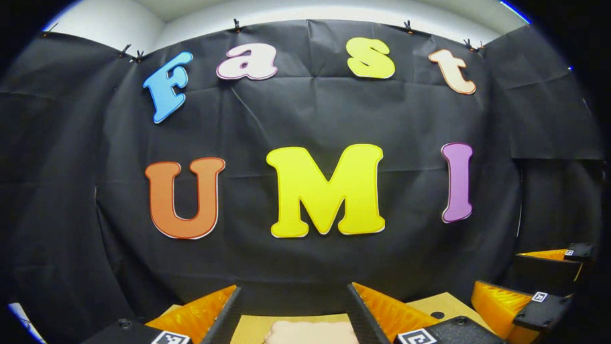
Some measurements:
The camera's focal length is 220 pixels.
- farther from camera (the spot at pixel 262,312 vs the spot at pixel 200,86): spot at pixel 200,86
- the spot at pixel 407,119 camera depth (inches): 24.5
- sensor-to-spot at pixel 354,125 distance (inches): 24.2
- viewer distance to the spot at pixel 163,173 (inches): 23.1
- Euclidean distance the spot at pixel 314,197 to the spot at pixel 262,312 (inches): 18.3
- the spot at pixel 175,53 z distance from camera (inches): 26.3
